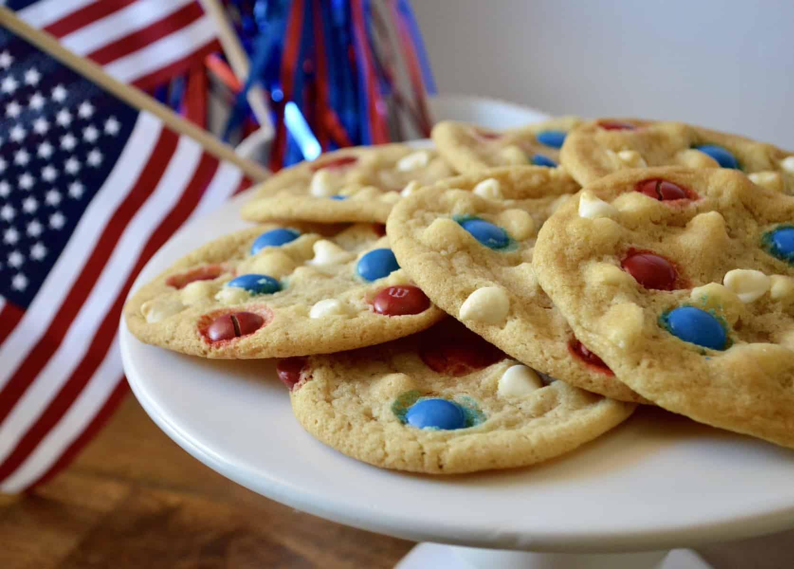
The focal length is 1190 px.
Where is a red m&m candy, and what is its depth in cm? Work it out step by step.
Position in the image: (459, 353)
Edges: (420, 353), (504, 355)
Apparent size = √((504 - 420)² + (355 - 353)²) = 84 px
Real size ≈ 1.8 cm
Distance from the camera = focal length · real size / apparent size = 1190 · 1.8 / 84 = 25.5 cm
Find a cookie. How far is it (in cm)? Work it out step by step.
Position in the image: (442, 404)
Edges: (293, 392), (630, 414)
Apparent size = √((630 - 293)² + (414 - 392)²) = 338 px
Real size ≈ 6.7 cm
Distance from the camera = focal length · real size / apparent size = 1190 · 6.7 / 338 = 23.6 cm
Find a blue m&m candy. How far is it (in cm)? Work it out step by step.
Position in the image: (696, 326)
Edges: (663, 314), (727, 340)
Apparent size = √((727 - 663)² + (340 - 314)²) = 69 px
Real size ≈ 1.4 cm
Distance from the camera = focal length · real size / apparent size = 1190 · 1.4 / 69 = 24.1 cm
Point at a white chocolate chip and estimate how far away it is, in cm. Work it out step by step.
Position in the image: (718, 301)
Edges: (692, 289), (742, 312)
Apparent size = √((742 - 692)² + (312 - 289)²) = 55 px
Real size ≈ 1.1 cm
Distance from the camera = focal length · real size / apparent size = 1190 · 1.1 / 55 = 23.8 cm
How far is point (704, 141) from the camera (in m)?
0.321
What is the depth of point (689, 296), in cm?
24.4
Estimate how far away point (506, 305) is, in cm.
24.2
